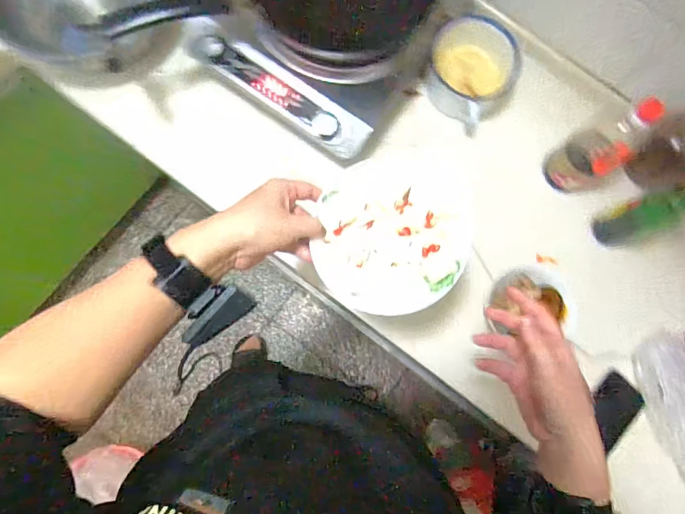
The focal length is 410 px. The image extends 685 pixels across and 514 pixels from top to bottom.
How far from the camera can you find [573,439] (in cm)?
37.2

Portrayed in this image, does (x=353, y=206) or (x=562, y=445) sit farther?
(x=353, y=206)

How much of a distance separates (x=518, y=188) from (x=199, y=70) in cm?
61.8

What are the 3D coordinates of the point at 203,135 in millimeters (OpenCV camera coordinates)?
(-264, -233, 812)

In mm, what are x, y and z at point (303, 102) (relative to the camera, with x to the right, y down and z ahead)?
(-62, -249, 674)

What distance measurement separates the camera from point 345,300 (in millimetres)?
450

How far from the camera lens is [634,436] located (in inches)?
27.20

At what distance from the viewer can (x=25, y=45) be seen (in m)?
0.77

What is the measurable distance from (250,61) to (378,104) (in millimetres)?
216

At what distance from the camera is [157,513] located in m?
0.21

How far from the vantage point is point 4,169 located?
0.90 metres

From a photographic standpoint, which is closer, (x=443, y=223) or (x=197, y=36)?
(x=443, y=223)

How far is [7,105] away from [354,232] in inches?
31.21

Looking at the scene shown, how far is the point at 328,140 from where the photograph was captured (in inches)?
26.58

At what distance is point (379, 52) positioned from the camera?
2.130 feet

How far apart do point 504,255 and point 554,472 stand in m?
0.46

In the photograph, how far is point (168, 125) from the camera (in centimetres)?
80.8

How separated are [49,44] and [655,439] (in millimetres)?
1257

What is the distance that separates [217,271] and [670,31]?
728 millimetres

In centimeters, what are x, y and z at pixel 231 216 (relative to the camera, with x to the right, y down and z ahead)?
(-10.5, -3.9, 40.6)

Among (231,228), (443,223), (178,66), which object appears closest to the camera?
(231,228)

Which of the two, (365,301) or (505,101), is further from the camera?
(505,101)

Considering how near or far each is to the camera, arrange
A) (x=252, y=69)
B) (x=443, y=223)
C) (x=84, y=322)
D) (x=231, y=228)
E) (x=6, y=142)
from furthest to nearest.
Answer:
(x=6, y=142)
(x=252, y=69)
(x=443, y=223)
(x=231, y=228)
(x=84, y=322)
